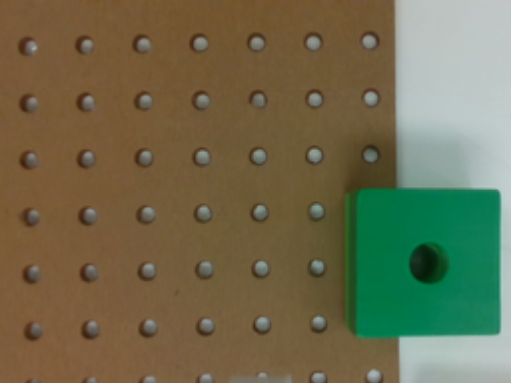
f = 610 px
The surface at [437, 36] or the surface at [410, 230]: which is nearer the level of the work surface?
The surface at [437, 36]
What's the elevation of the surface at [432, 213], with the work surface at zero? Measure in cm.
3.2 cm
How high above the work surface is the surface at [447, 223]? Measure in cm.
3.1 cm
